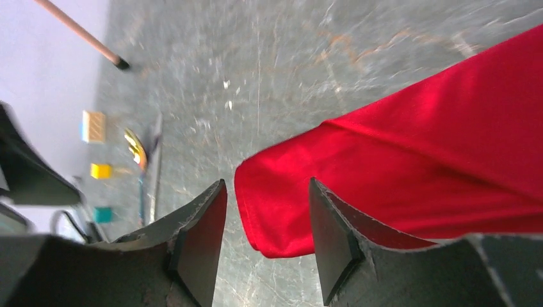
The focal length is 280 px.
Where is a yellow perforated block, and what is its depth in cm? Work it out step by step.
Position in the image: (100, 169)
Opposite edges: (91, 171), (111, 171)
Span in pixels = 111 - 91 = 20 px
True span ≈ 3.9 cm
Distance from the camera = focal length × true span / span in pixels = 280 × 3.9 / 20 = 54.6 cm
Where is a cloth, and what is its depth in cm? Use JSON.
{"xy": [428, 158], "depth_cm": 14.4}
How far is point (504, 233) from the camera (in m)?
0.129
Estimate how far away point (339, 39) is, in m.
0.207
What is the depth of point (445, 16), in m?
0.160
